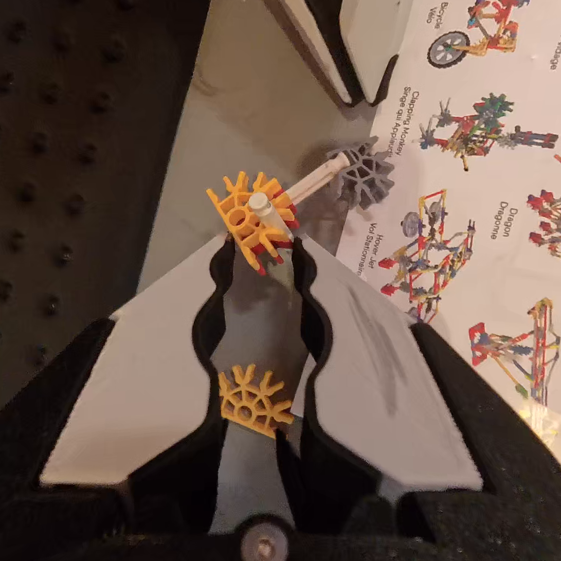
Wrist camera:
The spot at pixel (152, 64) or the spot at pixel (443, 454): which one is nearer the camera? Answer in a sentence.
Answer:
Looking at the spot at pixel (152, 64) and the spot at pixel (443, 454), the camera sits closer to the spot at pixel (443, 454).
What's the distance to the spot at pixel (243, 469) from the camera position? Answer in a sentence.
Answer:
Measured from the camera, the spot at pixel (243, 469) is 17.0 cm away.
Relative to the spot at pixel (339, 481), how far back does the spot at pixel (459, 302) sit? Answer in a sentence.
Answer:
The extra depth of the spot at pixel (459, 302) over the spot at pixel (339, 481) is 8.2 cm.
